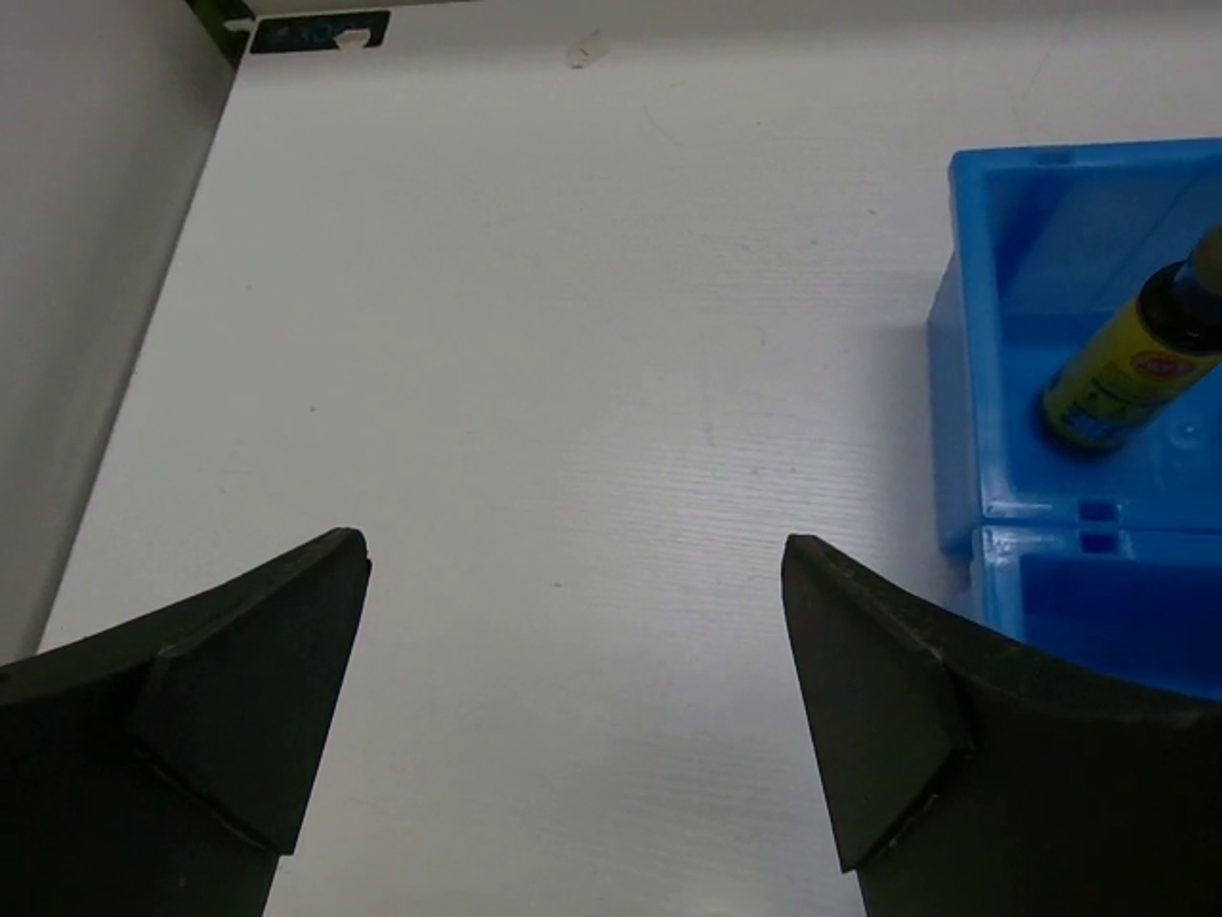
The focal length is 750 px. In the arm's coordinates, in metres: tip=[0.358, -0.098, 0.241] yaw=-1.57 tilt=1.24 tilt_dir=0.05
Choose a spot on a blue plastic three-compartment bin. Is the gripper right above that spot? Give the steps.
Blue plastic three-compartment bin: pixel (1096, 553)
Where the gripper would land: (656, 664)
Offset right in the image ≈ 0.153 m
Offset up in the image ≈ 0.022 m
Image right, in the arm's axes = (cos(yaw), sin(yaw)) = (cos(-1.57), sin(-1.57)) = (0.001, -1.000)
Image up, in the arm's axes = (-sin(yaw), cos(yaw)) = (1.000, 0.001)
Move = offset right * image right + offset up * image up = 0.153 * (0.001, -1.000) + 0.022 * (1.000, 0.001) = (0.022, -0.153) m
Target = tip + move = (0.358, -0.098) + (0.022, -0.153) = (0.380, -0.251) m
Distance to move = sqrt(0.022^2 + (-0.153)^2) = 0.155 m
Lined up (within 0.02 m)? 0.155 >= 0.02, so no
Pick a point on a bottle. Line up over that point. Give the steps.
Bottle: pixel (1156, 348)
Where the gripper would land: (656, 664)
Offset right in the image ≈ 0.193 m
Offset up in the image ≈ 0.099 m
Image right, in the arm's axes = (cos(yaw), sin(yaw)) = (cos(-1.57), sin(-1.57)) = (0.001, -1.000)
Image up, in the arm's axes = (-sin(yaw), cos(yaw)) = (1.000, 0.001)
Move = offset right * image right + offset up * image up = 0.193 * (0.001, -1.000) + 0.099 * (1.000, 0.001) = (0.099, -0.193) m
Target = tip + move = (0.358, -0.098) + (0.099, -0.193) = (0.457, -0.291) m
Distance to move = sqrt(0.099^2 + (-0.193)^2) = 0.217 m
Lined up before moving (within 0.02 m)? 0.217 >= 0.02, so no
